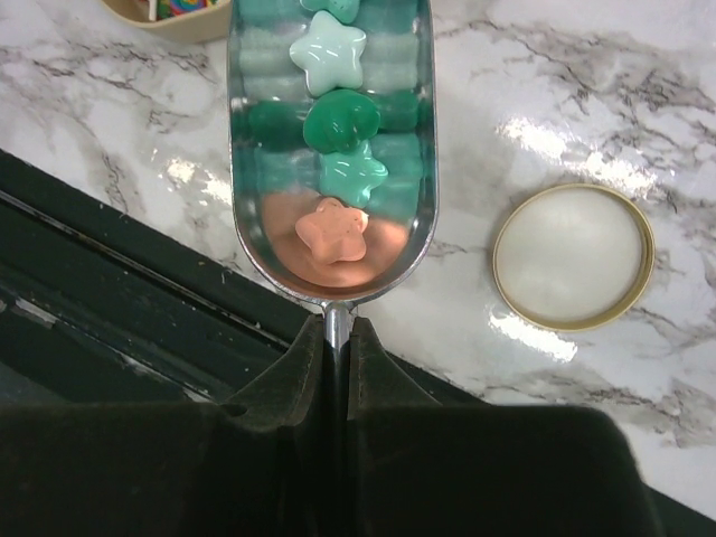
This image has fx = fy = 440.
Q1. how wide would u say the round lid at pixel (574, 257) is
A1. Approximately 3.5 inches.

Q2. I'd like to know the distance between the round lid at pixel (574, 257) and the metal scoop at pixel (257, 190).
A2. Approximately 8.0 inches.

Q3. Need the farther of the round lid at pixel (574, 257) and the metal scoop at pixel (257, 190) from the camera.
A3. The round lid.

